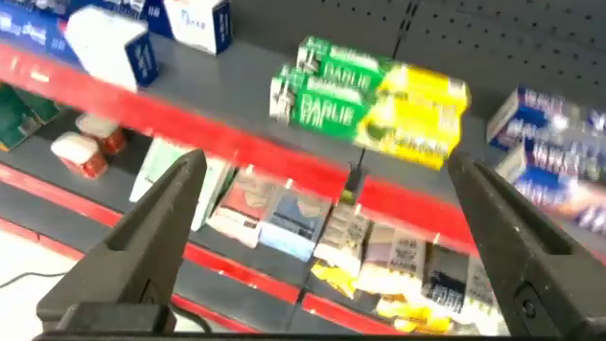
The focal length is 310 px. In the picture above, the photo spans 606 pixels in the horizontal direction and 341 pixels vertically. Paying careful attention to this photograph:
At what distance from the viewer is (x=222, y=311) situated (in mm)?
956

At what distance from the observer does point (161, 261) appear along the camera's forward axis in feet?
0.284

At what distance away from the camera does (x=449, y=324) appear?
0.577 metres

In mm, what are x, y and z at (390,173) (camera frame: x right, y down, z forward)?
(85, 4, 315)

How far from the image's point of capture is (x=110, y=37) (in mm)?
304

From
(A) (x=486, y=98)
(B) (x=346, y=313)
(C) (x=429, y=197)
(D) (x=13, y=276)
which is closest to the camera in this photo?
(C) (x=429, y=197)

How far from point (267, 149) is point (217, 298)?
801mm

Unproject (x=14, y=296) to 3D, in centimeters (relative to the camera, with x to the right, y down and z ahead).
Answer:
(-93.8, 41.0, 102.6)

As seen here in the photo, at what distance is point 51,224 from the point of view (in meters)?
0.986

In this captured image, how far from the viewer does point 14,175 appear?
28.65 inches

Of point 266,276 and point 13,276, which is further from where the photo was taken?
point 13,276

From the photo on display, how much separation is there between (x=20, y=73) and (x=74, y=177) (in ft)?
1.387

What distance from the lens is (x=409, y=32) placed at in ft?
1.599

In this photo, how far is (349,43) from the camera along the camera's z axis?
46.2 centimetres

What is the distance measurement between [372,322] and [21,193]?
1.158 meters

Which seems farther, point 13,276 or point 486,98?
point 13,276

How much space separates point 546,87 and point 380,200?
0.328 m

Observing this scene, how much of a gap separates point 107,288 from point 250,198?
0.644 meters

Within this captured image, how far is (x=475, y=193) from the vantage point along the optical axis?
10.9cm

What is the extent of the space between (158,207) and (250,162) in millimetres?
249

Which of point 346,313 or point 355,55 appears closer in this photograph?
point 355,55

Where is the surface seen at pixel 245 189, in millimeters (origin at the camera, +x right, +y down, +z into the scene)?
(-132, 43, 718)

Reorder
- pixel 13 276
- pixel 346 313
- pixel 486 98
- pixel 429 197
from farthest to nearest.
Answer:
1. pixel 13 276
2. pixel 346 313
3. pixel 486 98
4. pixel 429 197
